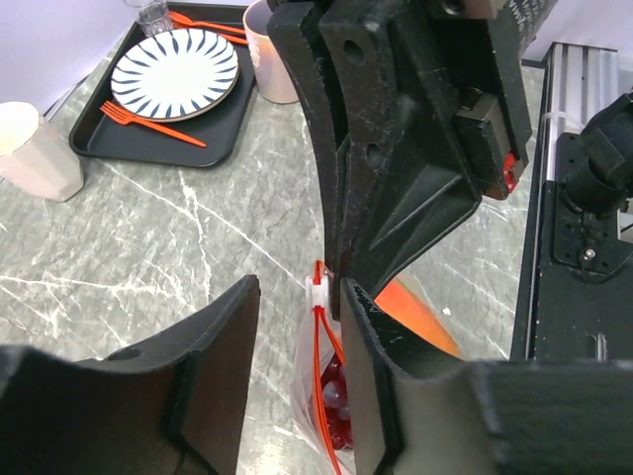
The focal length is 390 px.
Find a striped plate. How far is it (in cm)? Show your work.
Location: (179, 73)
Edges: (113, 91), (238, 60)
Size in the image = sqrt((238 - 113)**2 + (91 - 60)**2) = 129 px
Actual size ~ 19.8 cm
Depth = focal length * actual size / size in the image = 390 * 19.8 / 129 = 59.9 cm
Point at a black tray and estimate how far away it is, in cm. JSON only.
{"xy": [97, 138], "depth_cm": 57.2}
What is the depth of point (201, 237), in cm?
49.0
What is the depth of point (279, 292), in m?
0.452
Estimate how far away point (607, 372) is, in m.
0.032
